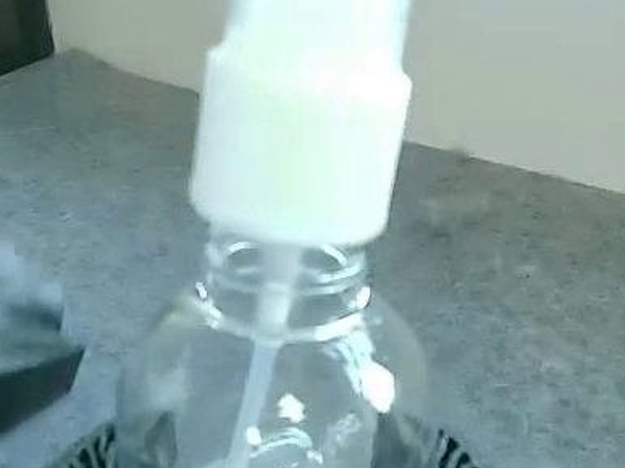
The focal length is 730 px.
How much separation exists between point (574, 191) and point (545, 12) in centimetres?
10.9

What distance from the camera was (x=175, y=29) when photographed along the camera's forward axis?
25.29 inches

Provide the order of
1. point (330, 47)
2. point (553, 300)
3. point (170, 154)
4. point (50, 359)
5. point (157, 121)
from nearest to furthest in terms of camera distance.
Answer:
point (330, 47) → point (50, 359) → point (553, 300) → point (170, 154) → point (157, 121)

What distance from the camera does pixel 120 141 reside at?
55.4 cm

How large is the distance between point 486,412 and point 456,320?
6.3cm

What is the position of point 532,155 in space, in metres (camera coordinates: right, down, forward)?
(0.144, -0.051, 0.495)

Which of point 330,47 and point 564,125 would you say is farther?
point 564,125

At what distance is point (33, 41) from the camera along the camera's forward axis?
2.428 feet

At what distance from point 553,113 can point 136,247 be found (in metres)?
0.273

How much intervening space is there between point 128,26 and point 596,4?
411mm

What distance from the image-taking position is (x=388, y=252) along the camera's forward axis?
409 mm

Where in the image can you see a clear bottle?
(272, 426)

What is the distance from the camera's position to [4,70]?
75.1 cm

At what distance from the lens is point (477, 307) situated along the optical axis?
1.190 feet

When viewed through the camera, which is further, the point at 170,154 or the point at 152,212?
the point at 170,154

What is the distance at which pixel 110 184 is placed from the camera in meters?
0.490

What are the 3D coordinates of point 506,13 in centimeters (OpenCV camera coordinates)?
(12.0, -13.6, 47.3)

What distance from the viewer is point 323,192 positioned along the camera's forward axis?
0.241 feet
